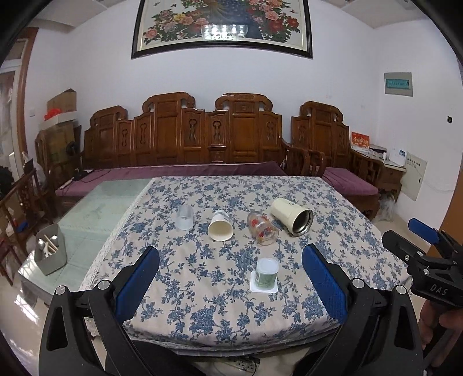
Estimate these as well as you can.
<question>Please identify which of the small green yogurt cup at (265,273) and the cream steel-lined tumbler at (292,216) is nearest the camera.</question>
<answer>The small green yogurt cup.</answer>
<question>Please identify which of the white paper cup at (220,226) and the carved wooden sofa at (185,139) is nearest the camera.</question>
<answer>The white paper cup.</answer>
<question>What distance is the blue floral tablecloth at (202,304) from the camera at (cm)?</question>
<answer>32.1 cm.</answer>
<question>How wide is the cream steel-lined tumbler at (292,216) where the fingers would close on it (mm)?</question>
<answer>81 mm.</answer>
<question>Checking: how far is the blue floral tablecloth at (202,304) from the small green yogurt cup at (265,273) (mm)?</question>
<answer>147 mm.</answer>
